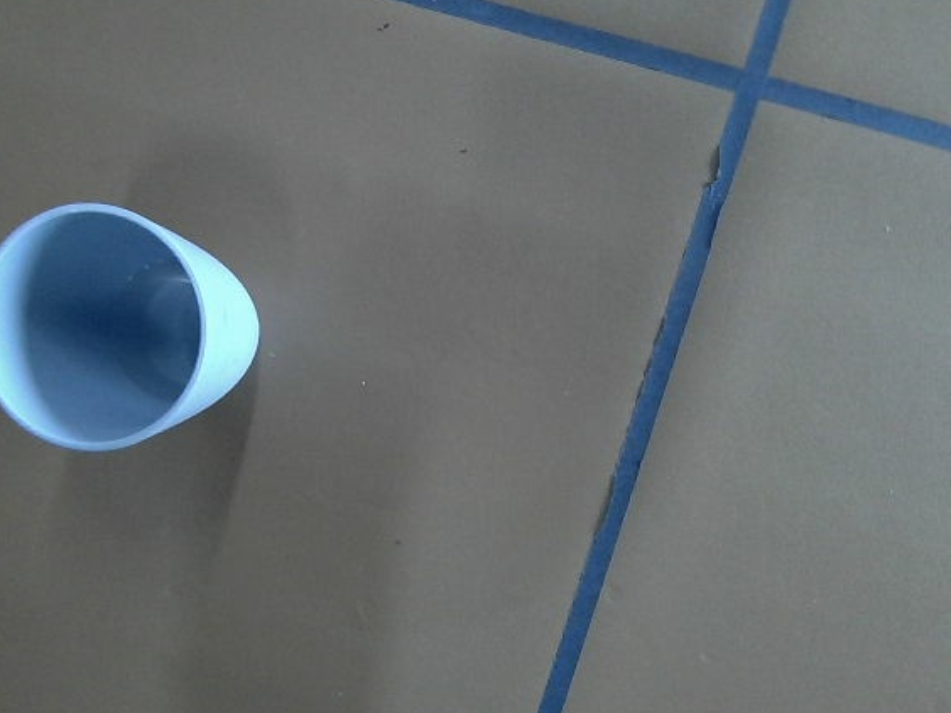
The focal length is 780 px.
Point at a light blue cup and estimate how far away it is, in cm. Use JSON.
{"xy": [115, 330], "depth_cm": 33.2}
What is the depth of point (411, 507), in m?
0.350
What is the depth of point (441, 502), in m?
0.349
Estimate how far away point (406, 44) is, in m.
0.342
